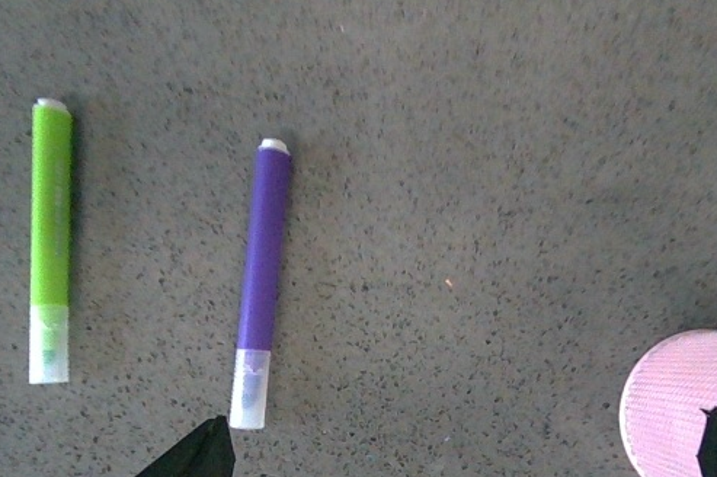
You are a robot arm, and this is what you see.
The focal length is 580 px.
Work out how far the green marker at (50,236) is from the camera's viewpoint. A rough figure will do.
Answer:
26cm
